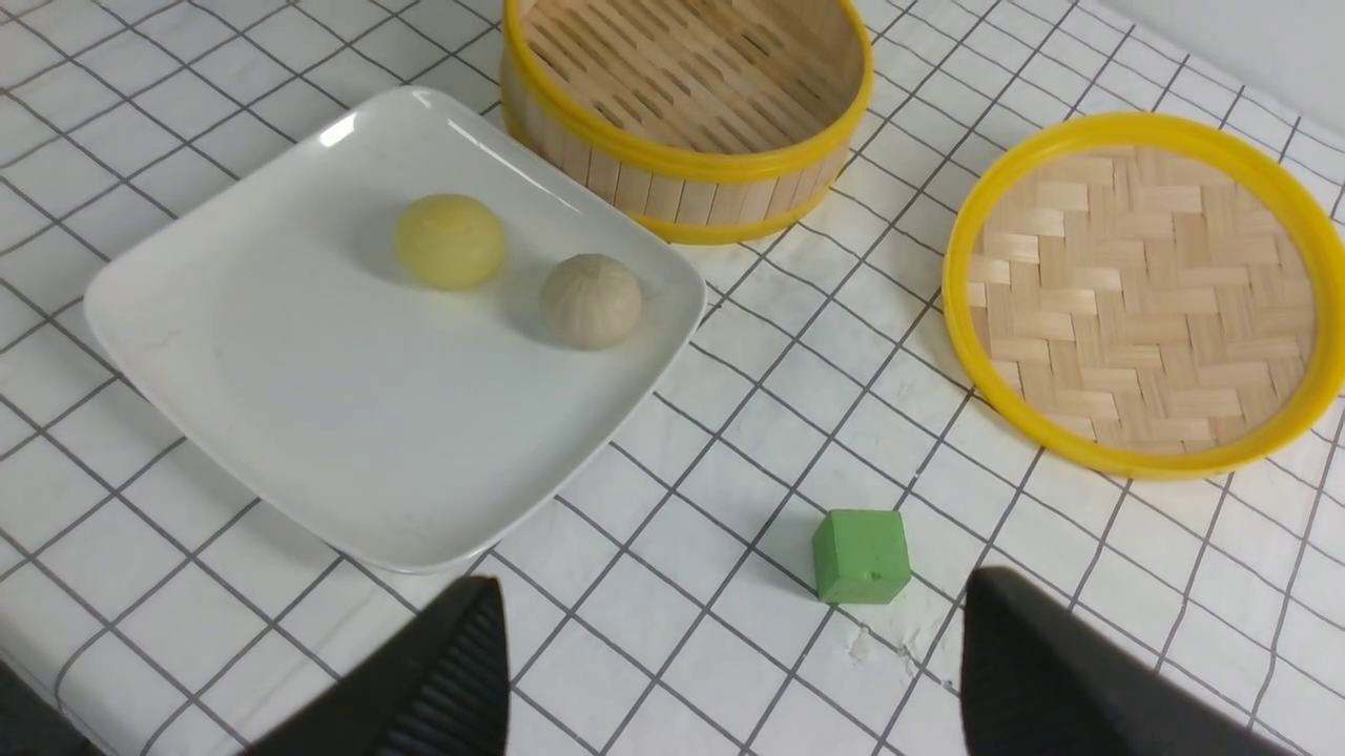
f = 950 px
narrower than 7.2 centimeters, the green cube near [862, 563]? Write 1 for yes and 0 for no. 1
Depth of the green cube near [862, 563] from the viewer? 41.9 centimeters
